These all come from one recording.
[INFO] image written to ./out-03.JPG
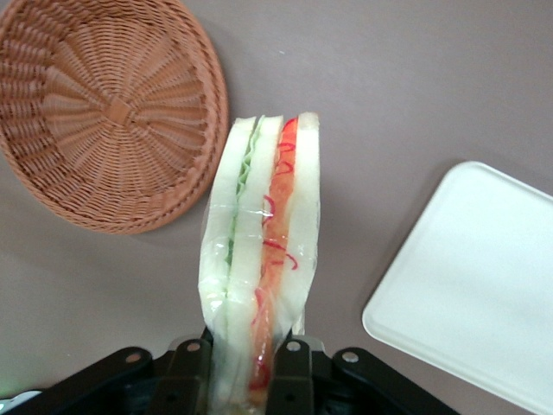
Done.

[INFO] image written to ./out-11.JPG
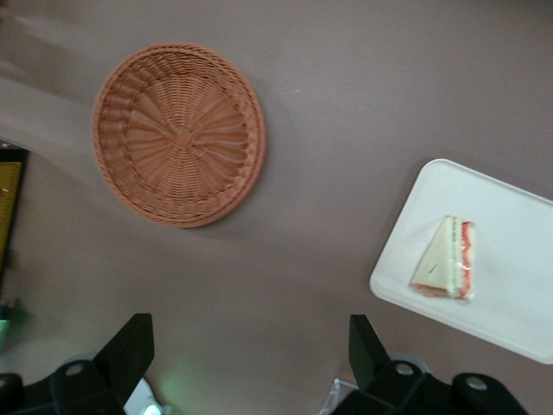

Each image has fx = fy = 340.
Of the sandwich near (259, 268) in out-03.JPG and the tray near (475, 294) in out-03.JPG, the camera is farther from the tray.
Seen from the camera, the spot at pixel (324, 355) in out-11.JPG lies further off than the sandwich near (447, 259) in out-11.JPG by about 123 millimeters.
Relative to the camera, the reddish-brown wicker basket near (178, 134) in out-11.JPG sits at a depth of 580 millimeters.
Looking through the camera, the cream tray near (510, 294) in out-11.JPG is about 590 millimeters away.
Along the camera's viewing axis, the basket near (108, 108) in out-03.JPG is 419 millimeters out.
